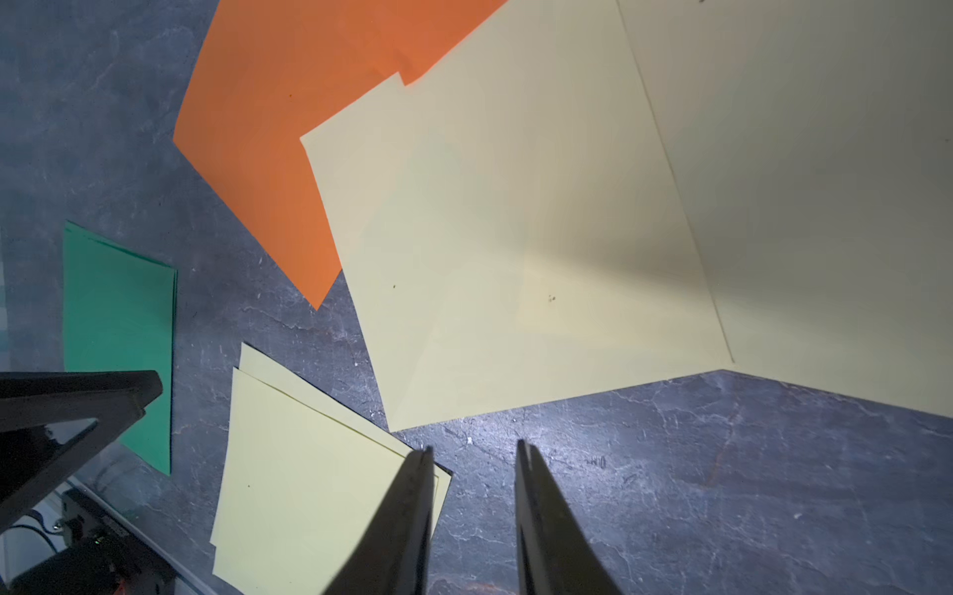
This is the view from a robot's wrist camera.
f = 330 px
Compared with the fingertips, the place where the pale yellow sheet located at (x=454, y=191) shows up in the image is higher.
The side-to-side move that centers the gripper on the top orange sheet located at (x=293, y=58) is 118 mm to the left.
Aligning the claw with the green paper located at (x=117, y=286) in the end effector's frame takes 343 mm to the left and 54 mm down.
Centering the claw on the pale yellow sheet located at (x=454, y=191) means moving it 10 mm to the left and 50 mm up.
